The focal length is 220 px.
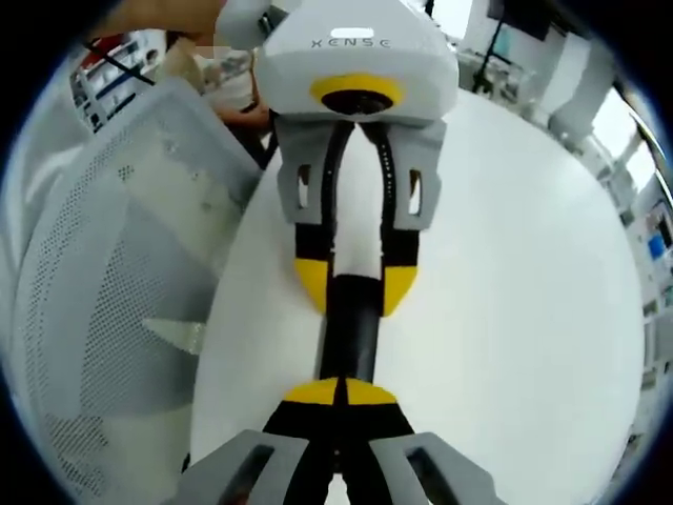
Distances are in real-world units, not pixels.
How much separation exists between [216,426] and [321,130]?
0.224 metres

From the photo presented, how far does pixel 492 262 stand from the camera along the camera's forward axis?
7.36 inches

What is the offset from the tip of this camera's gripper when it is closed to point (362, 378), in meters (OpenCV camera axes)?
(0.005, 0.020, 0.014)

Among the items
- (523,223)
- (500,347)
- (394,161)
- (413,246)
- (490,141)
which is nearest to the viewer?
(394,161)

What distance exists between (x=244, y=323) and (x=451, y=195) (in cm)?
24.4

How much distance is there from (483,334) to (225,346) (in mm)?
219

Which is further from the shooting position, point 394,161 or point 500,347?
point 500,347

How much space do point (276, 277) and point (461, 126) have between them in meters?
0.380

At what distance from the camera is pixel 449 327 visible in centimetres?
16.4

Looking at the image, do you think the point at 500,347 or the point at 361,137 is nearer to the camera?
the point at 500,347

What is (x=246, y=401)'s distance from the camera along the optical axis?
0.140 m

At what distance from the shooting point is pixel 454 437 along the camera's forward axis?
12.9cm

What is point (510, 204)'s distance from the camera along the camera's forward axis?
0.219m

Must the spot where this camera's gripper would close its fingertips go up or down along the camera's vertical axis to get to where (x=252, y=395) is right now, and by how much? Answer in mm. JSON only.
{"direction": "down", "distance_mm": 40}

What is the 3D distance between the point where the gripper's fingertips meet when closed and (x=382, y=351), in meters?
0.038

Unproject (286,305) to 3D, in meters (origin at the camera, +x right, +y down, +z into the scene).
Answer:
(-0.041, 0.027, 0.169)

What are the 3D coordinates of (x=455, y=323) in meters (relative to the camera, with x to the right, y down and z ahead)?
(0.099, 0.044, 0.166)

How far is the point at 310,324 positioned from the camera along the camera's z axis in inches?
6.48

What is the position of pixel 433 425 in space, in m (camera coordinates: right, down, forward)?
(0.076, 0.124, 0.134)

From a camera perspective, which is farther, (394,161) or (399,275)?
(399,275)

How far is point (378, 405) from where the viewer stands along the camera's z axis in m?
0.078

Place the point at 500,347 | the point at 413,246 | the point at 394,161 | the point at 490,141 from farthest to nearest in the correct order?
the point at 490,141 > the point at 500,347 > the point at 413,246 > the point at 394,161

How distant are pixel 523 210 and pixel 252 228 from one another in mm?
334

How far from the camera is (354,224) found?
19.6 cm

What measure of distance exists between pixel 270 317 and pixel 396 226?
0.374 feet

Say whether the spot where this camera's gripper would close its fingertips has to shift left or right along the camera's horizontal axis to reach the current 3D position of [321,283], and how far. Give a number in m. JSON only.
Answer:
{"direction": "left", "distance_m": 0.023}

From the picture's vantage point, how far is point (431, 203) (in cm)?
11.6
